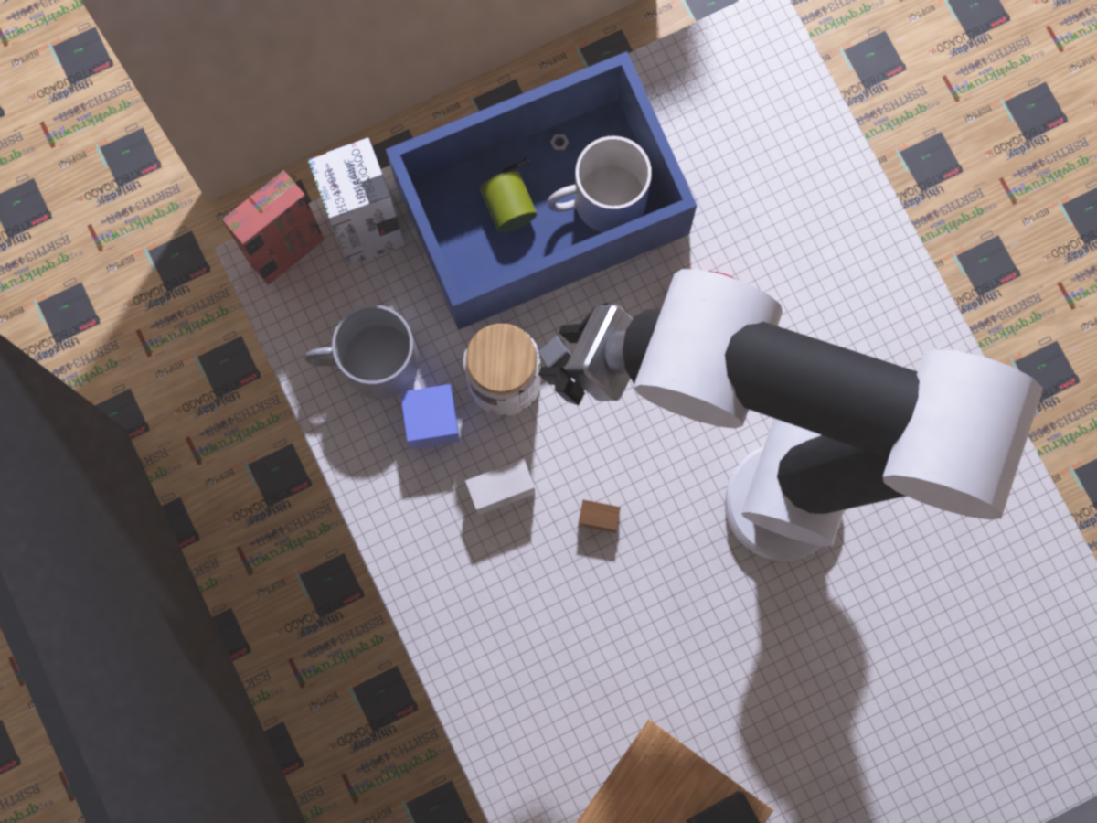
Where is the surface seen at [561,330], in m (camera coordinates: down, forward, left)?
(-0.079, 1.818, -0.013)

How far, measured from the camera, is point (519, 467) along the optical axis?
2.126m

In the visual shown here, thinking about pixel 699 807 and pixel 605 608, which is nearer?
pixel 699 807

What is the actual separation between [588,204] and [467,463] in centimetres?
33.2

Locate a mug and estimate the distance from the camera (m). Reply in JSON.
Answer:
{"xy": [608, 184], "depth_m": 2.236}

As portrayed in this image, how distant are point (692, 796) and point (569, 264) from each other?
0.615 metres

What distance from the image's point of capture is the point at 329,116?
281.1cm

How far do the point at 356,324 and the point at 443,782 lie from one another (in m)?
0.870

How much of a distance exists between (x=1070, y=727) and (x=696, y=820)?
0.518m

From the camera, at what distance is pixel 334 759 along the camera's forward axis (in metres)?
2.751

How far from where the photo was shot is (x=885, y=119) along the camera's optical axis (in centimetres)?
292.7

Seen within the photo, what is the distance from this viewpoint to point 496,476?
212.4 cm

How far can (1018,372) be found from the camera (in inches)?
59.47

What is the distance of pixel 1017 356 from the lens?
9.375 ft

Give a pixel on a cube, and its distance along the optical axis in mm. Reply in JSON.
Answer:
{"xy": [430, 416], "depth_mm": 2134}

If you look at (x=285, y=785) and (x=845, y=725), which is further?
(x=285, y=785)

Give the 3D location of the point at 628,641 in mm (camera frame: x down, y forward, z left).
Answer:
(264, 2144, -92)

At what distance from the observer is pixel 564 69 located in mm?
2944
